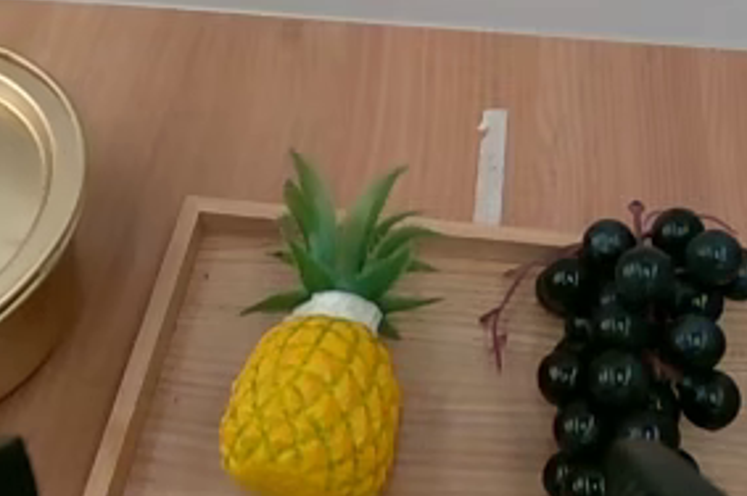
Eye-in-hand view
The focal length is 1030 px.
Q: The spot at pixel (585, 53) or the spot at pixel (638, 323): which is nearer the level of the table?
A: The spot at pixel (585, 53).
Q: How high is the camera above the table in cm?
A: About 36.8 centimetres.
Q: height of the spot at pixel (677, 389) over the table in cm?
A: About 4.2 centimetres.
